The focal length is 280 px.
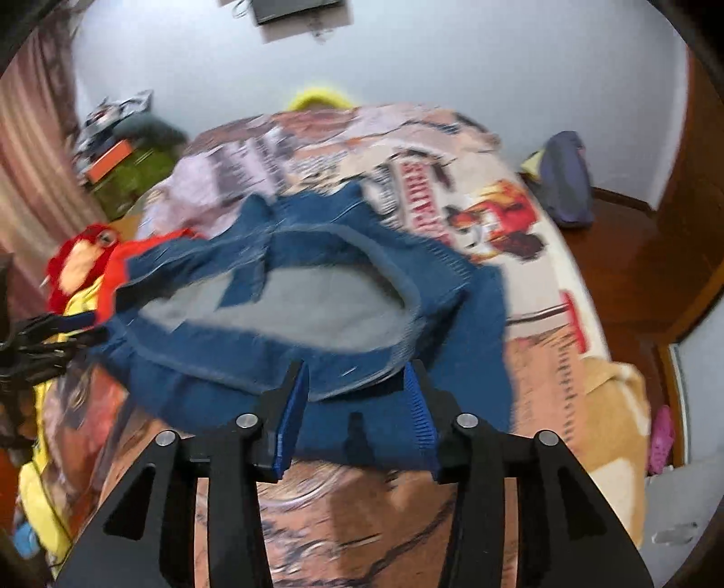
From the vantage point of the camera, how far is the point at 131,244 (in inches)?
15.46

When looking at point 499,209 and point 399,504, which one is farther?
point 499,209

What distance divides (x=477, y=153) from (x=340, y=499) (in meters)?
0.552

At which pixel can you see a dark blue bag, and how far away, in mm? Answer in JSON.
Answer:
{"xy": [567, 180], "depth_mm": 882}

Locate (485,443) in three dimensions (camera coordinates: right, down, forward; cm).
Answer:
(3.6, 3.9, 6.2)

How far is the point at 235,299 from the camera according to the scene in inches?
10.33

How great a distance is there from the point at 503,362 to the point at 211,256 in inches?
13.24

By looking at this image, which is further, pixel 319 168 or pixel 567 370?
pixel 319 168

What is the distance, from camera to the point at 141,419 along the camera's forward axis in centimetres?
22.4

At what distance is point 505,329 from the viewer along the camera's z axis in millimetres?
206

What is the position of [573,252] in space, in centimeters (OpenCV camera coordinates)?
(93.4, -19.8, 90.3)

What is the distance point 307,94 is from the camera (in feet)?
3.504

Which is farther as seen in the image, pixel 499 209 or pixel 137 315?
pixel 499 209

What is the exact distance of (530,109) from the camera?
2.901 ft

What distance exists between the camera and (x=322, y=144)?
1.740 ft

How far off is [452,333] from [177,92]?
5.943 feet

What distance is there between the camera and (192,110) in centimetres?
112.8

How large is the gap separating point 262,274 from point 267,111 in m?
1.337
